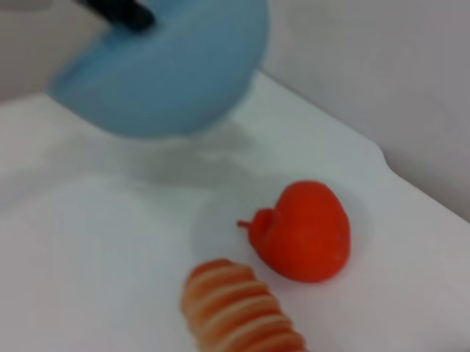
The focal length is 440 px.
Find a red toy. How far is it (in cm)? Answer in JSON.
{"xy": [301, 236], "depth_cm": 31.8}
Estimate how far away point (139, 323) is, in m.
0.325
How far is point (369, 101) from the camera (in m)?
0.474
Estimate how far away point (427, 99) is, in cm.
41.0
